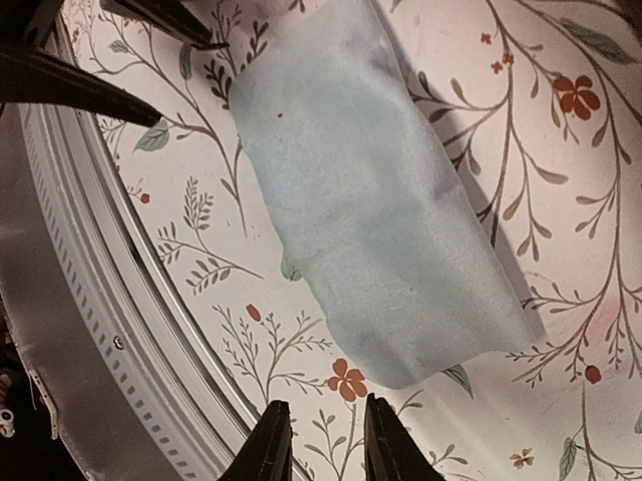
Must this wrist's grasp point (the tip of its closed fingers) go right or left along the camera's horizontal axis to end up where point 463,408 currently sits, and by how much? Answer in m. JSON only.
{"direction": "right", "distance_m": 0.051}

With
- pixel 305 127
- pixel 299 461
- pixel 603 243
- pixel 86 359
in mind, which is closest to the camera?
pixel 603 243

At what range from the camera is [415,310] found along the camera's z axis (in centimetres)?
11.2

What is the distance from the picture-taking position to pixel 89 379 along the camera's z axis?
247mm

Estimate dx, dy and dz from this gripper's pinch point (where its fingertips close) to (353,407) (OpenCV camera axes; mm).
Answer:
(11, 17, 36)

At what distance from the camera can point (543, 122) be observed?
0.085 metres

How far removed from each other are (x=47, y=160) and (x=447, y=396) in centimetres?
33.0

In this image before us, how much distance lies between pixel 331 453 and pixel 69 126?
279mm

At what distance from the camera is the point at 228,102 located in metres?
0.134

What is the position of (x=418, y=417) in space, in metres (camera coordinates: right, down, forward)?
(0.037, 0.070, 0.117)

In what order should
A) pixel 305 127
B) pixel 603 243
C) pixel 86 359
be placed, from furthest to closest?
pixel 86 359, pixel 305 127, pixel 603 243

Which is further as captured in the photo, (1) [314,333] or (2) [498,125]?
(1) [314,333]

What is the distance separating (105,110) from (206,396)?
15.2 cm

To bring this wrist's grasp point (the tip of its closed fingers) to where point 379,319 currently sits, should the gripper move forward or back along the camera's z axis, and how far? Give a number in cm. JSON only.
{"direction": "forward", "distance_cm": 2.5}

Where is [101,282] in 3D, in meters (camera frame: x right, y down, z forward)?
(-0.149, 0.029, 0.198)

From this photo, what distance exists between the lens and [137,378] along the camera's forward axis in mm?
198

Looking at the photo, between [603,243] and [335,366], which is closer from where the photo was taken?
[603,243]

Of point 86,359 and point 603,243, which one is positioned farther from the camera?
point 86,359

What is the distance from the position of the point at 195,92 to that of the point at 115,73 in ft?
0.271

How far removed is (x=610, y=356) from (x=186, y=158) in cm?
19.1

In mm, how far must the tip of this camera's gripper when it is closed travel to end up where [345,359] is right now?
35

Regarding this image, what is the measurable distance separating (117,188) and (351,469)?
19.8 cm

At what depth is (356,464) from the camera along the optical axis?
5.25 inches

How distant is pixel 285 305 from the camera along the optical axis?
0.136 metres

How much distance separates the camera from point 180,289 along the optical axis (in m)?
0.163

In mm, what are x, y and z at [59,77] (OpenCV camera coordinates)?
(-76, -47, 71)

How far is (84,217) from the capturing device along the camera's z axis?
7.93 inches
